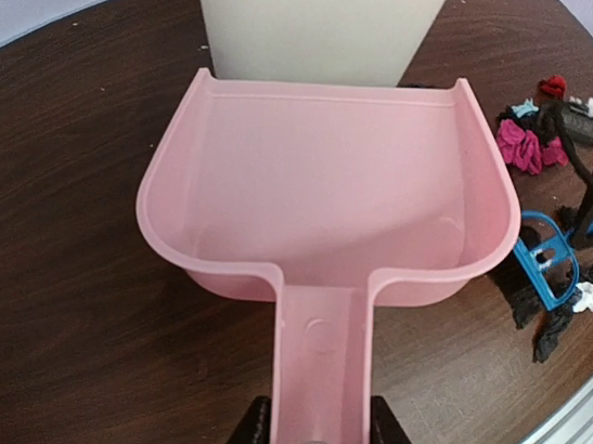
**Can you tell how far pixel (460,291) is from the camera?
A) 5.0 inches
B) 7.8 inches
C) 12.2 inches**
C

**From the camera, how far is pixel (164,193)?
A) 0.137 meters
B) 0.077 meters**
A

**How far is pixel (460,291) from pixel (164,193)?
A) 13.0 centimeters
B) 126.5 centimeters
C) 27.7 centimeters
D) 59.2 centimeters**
C

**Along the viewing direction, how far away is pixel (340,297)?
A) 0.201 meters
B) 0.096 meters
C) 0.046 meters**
B

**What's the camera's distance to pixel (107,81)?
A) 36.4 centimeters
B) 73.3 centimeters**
A

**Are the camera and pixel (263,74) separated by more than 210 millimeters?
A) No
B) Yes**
B

